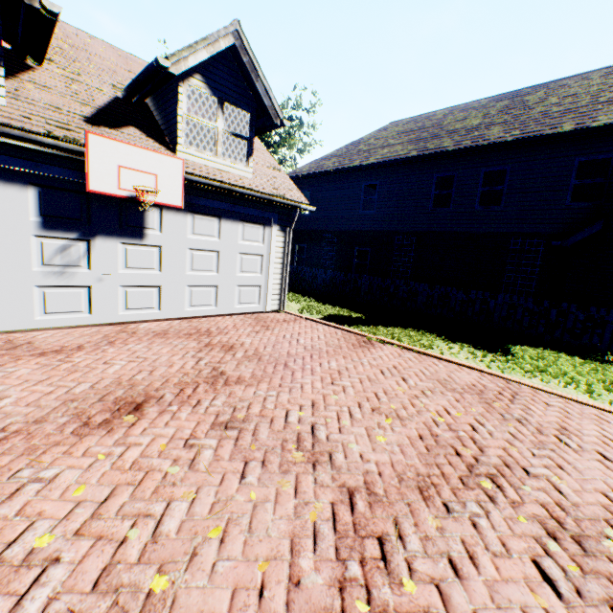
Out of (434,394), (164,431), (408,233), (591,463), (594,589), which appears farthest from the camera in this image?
(408,233)

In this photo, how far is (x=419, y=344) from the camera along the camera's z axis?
7852 mm

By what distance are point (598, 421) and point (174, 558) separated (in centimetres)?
605

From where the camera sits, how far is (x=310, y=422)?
12.4ft

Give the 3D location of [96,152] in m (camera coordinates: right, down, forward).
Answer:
(-3.84, -2.81, 5.60)

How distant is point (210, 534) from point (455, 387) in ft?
15.2

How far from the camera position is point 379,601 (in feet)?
6.21

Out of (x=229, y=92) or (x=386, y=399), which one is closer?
(x=386, y=399)

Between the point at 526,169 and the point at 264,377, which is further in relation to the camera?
the point at 526,169

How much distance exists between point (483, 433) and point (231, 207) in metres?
7.42

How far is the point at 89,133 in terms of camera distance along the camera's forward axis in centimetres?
548

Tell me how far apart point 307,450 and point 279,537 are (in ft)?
3.45

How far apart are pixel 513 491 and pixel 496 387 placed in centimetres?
303

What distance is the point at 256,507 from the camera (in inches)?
97.7

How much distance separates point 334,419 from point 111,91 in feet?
30.8

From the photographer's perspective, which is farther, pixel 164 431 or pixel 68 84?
pixel 68 84

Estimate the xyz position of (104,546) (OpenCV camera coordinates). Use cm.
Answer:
(-134, 160, 204)

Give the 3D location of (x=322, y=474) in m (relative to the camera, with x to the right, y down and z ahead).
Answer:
(0.15, 1.60, 2.93)

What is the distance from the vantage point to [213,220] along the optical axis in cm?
797

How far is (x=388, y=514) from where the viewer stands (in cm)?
255

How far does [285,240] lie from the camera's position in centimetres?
977

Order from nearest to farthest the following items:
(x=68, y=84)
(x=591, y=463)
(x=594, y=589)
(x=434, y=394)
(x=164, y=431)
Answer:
(x=594, y=589) < (x=164, y=431) < (x=591, y=463) < (x=434, y=394) < (x=68, y=84)

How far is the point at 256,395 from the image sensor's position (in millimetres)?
4348
